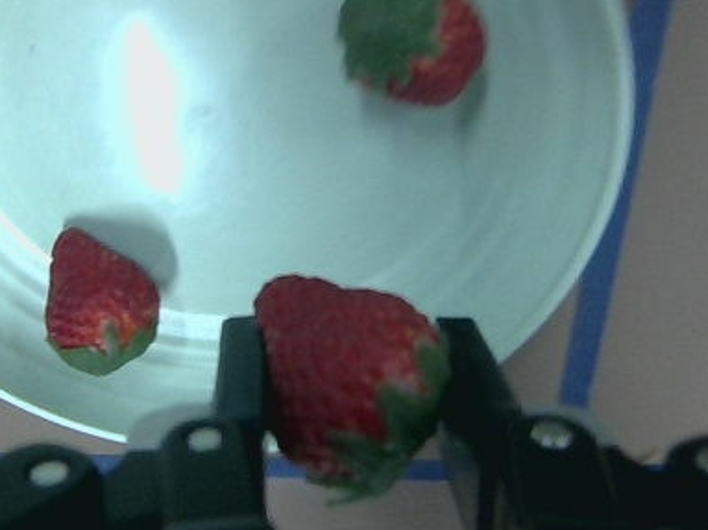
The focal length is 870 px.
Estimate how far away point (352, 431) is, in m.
0.133
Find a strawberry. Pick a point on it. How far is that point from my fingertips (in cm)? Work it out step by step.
Where the fingertips would meet: at (354, 370), depth ≈ 15.9 cm
Strawberry: at (357, 359), depth ≈ 13.6 cm
Ahead = object depth - fingertip depth = 13.6 - 15.9 = -2.3 cm
Right of the fingertips ≈ -0.1 cm
Down from the fingertips ≈ -0.7 cm
Straight-line distance = sqrt(ahead^2 + right^2 + down^2) = sqrt((-2.3)^2 + (-0.1)^2 + (-0.7)^2) = 2.4 cm
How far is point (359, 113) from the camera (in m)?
0.220
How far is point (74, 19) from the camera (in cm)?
20.9
